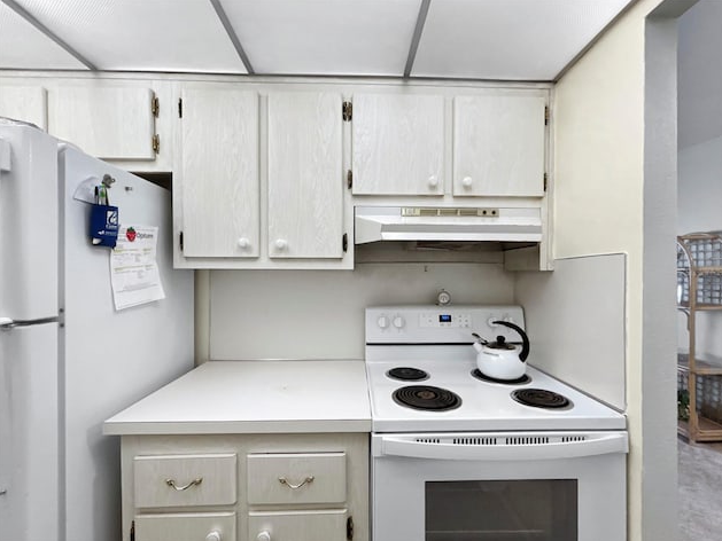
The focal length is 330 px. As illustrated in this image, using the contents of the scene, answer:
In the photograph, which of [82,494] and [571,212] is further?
[571,212]

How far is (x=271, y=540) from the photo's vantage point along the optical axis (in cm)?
103

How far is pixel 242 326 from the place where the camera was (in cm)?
172

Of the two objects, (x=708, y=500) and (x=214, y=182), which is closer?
(x=214, y=182)

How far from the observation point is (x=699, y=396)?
278 centimetres

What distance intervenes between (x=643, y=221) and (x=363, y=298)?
1.18 m

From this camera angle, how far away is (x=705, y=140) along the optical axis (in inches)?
110

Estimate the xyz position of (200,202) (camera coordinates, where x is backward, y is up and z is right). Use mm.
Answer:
(-1367, 284, -671)

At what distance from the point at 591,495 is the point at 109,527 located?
1545 mm

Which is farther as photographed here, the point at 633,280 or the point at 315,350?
the point at 315,350

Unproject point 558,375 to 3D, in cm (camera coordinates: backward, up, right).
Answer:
(-138, -44, 83)

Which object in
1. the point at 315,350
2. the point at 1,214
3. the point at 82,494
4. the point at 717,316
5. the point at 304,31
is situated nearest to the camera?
the point at 1,214

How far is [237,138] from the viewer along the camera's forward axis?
1.37m

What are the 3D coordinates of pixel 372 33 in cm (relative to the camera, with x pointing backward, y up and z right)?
(-117, 84, 4)

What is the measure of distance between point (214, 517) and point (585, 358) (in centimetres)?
138

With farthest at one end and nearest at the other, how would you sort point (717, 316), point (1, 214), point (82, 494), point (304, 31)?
point (717, 316)
point (304, 31)
point (82, 494)
point (1, 214)

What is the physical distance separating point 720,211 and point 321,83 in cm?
338

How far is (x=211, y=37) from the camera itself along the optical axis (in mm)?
1178

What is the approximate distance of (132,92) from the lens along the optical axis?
1.34 metres

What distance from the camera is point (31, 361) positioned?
2.62 ft

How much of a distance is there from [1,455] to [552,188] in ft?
6.47

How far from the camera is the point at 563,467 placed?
1015 mm

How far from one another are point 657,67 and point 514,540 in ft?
4.96
